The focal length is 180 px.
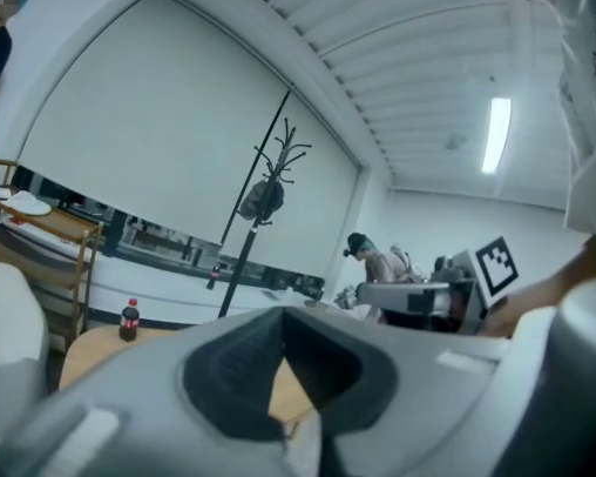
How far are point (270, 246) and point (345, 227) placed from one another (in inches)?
54.91

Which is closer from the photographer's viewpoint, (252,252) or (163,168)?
(163,168)

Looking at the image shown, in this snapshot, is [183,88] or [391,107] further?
[391,107]

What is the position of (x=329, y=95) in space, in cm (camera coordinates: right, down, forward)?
(38.5, -157.7, 160.7)

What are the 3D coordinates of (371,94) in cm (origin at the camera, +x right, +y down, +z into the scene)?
(92.3, -168.0, 165.0)

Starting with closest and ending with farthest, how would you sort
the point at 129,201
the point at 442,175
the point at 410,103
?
1. the point at 129,201
2. the point at 410,103
3. the point at 442,175

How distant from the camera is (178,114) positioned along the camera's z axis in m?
0.947

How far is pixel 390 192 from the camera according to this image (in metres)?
3.406

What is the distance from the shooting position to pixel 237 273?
105.4 cm

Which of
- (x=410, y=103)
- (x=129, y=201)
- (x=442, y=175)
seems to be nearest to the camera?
(x=129, y=201)

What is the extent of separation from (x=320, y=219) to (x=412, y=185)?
2.169 m

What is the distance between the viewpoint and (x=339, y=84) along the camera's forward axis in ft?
5.368

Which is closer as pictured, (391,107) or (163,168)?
(163,168)

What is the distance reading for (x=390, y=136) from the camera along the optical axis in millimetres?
2247

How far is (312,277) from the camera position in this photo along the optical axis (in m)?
2.521

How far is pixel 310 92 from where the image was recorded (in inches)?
62.88

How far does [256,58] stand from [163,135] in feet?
3.999

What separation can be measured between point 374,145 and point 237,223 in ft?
7.991

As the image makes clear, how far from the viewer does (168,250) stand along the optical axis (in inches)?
78.95

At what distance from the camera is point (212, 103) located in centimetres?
109.3

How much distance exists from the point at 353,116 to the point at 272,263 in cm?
211.8

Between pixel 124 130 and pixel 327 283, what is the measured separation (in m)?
2.858

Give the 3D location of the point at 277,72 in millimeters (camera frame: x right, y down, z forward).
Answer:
(-174, -1700, 1350)
